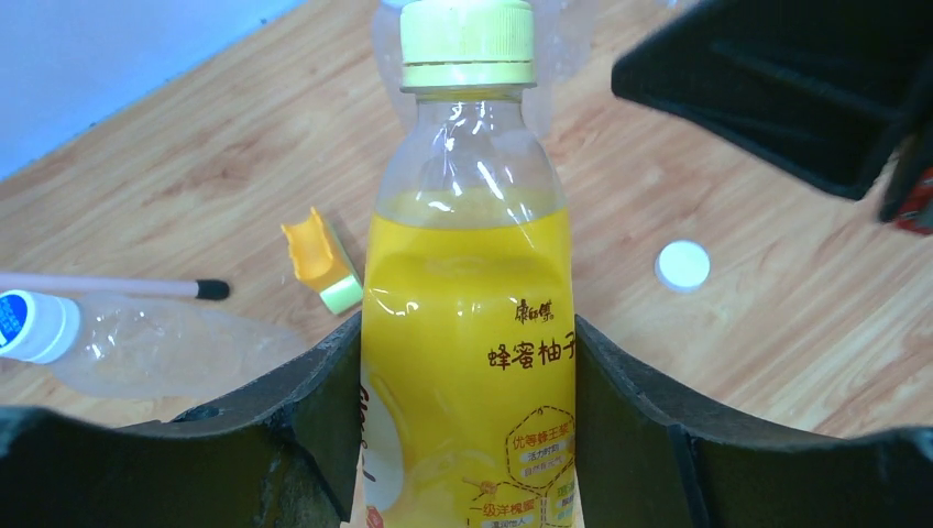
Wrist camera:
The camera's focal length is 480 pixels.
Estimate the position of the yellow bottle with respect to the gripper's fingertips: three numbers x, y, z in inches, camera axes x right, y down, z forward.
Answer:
[0.0, 0.2, -1.7]
